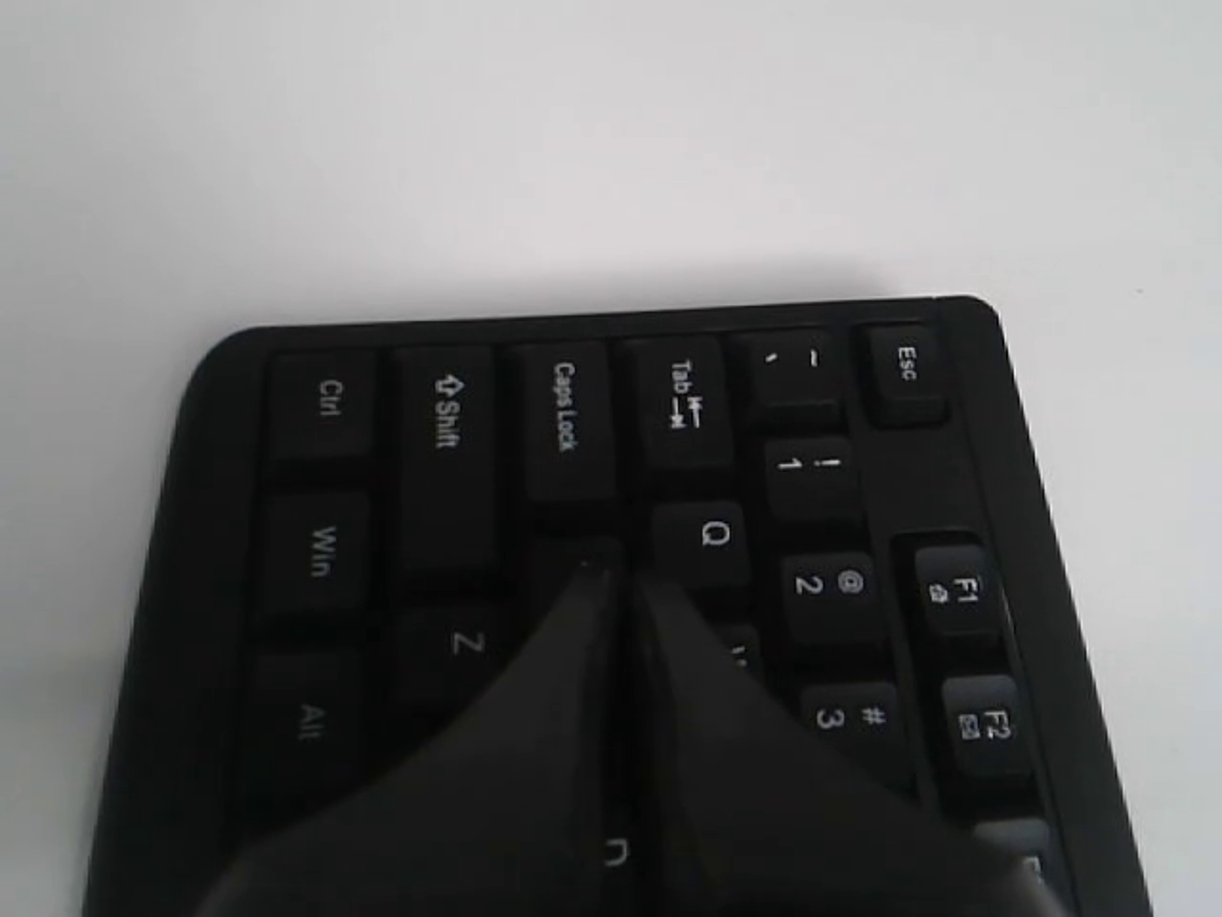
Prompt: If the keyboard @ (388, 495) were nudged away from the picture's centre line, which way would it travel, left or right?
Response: left

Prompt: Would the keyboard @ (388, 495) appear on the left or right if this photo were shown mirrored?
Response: right

